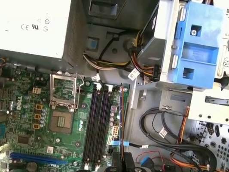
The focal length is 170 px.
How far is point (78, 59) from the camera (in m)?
0.267
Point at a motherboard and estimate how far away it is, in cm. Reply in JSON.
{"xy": [24, 129], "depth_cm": 32.7}
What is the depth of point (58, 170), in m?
0.333
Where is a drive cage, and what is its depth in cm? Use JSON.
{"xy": [213, 108], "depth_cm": 18.3}
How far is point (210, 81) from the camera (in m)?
0.172
